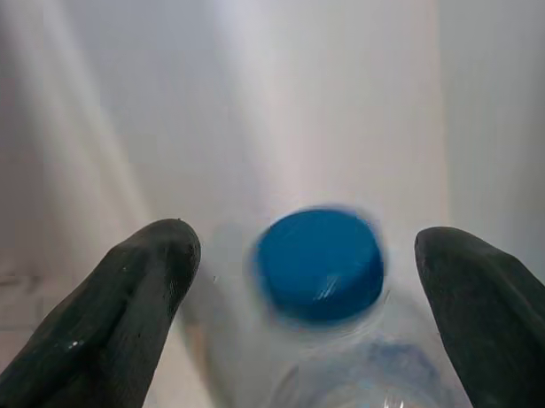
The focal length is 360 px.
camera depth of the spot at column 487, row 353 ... 7.1 centimeters
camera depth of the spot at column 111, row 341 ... 6.1 centimeters
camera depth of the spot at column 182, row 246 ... 8.9 centimeters
